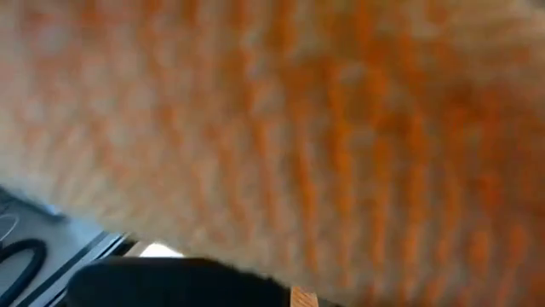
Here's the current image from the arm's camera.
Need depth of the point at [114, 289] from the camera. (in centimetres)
Approximately 3.6 centimetres.

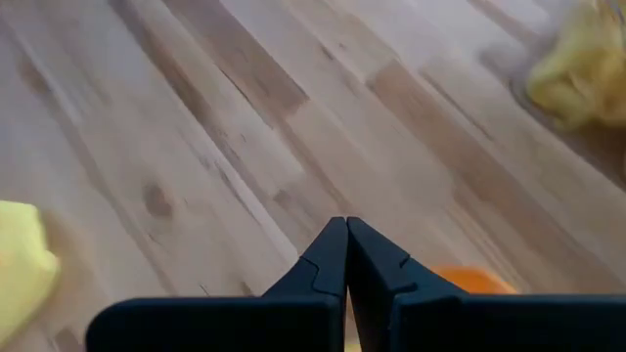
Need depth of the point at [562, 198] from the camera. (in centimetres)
Approximately 24.1 centimetres.

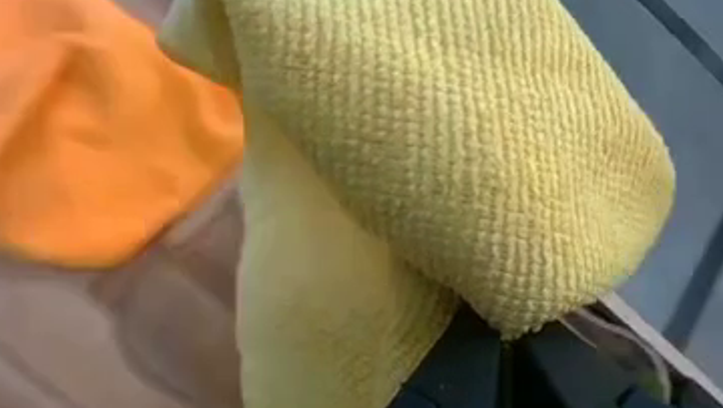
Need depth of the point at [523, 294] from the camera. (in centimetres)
Approximately 9.0 centimetres.

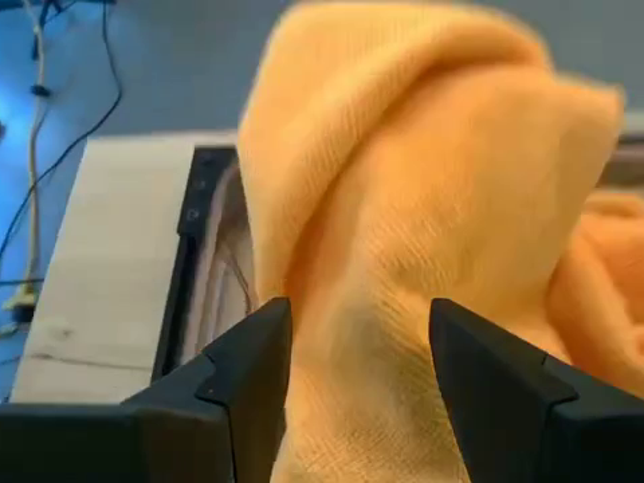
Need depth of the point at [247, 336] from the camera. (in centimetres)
Approximately 8.2 centimetres.

